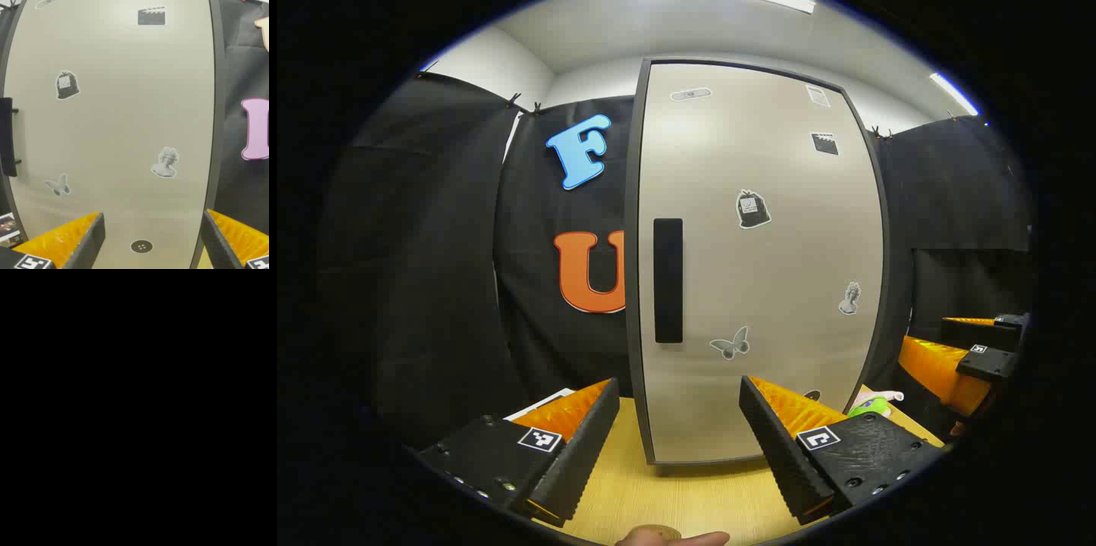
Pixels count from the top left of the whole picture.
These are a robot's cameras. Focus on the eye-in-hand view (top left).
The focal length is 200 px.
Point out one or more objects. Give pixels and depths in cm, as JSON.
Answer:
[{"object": "handle", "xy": [6, 136], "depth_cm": 28.4}, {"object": "cabinet", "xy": [112, 121], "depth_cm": 26.7}]

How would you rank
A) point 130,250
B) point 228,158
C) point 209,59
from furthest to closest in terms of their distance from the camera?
point 228,158 → point 130,250 → point 209,59

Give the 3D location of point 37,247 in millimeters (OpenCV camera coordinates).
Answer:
(-56, 71, 85)

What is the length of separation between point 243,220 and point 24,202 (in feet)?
2.317

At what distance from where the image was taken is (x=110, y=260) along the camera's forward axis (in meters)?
0.292

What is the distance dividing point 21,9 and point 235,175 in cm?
81.6

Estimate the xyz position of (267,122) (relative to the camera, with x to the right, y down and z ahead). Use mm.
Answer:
(457, -49, 581)

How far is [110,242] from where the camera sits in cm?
28.7

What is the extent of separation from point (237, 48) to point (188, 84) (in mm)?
549

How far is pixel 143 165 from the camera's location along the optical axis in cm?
26.6

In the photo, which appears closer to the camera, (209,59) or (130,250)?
(209,59)

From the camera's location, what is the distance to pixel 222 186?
61.4 cm

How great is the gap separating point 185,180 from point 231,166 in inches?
17.14

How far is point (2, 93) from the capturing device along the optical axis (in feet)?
0.988

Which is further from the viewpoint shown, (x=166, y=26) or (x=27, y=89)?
(x=27, y=89)

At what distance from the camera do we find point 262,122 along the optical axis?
1.914ft

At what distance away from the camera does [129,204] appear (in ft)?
0.902

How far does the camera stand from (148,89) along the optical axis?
256mm
